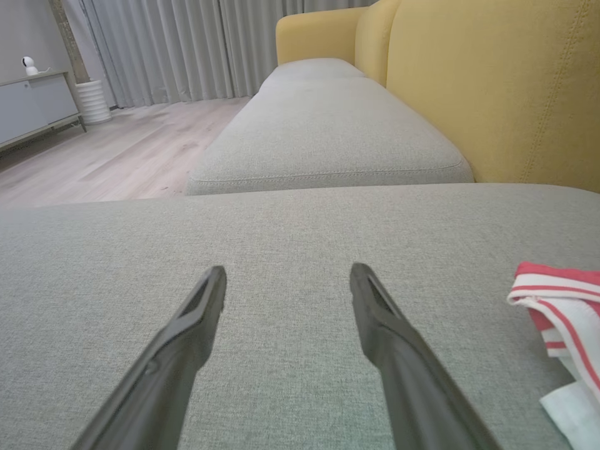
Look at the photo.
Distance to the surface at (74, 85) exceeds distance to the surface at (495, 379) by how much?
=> 2.40 metres.
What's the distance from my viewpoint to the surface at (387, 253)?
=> 0.27 metres.
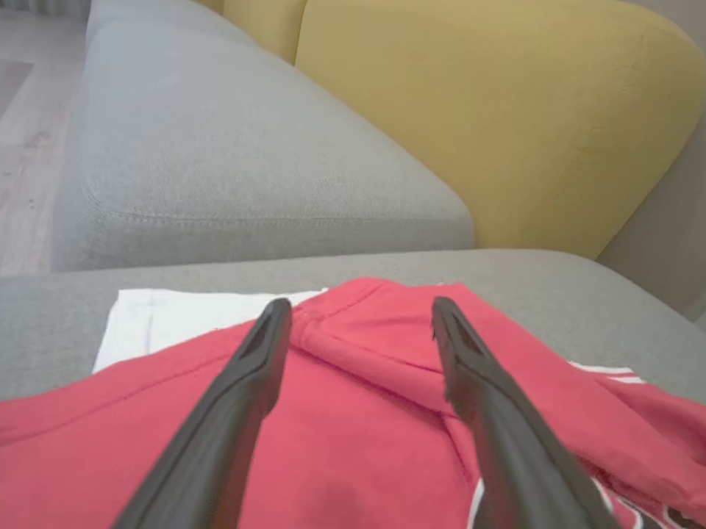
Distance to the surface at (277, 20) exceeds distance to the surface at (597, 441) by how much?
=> 1.17 metres.
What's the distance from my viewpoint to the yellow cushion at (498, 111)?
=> 0.60 metres.
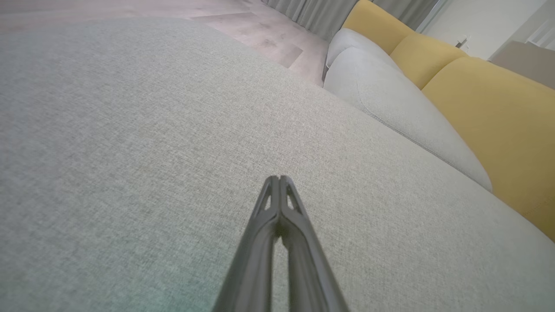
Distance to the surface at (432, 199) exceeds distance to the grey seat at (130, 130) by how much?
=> 0.11 metres.
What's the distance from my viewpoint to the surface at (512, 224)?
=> 0.33 metres.
